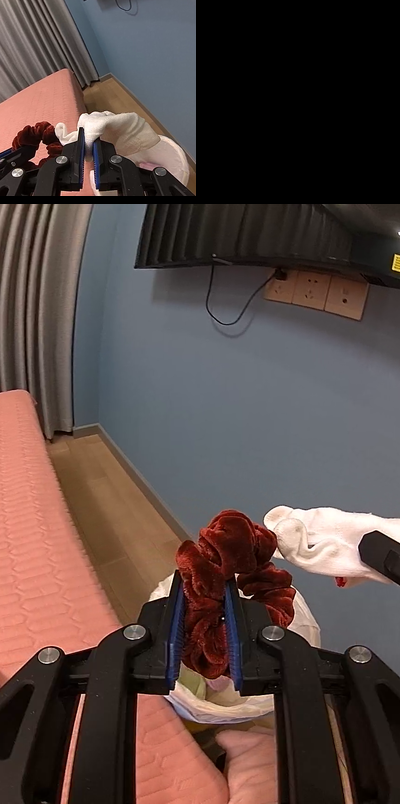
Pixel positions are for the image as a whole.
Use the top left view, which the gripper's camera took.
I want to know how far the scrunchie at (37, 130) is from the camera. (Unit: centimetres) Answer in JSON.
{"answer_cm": 15.7}

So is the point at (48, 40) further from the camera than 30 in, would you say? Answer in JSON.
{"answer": true}

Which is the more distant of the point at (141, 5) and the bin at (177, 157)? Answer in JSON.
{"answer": "point at (141, 5)"}

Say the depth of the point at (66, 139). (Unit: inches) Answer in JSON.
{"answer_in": 5.3}

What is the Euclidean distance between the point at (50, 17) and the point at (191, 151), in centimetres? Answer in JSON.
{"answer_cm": 183.4}

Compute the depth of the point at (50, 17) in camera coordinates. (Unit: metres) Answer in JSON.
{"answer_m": 1.413}

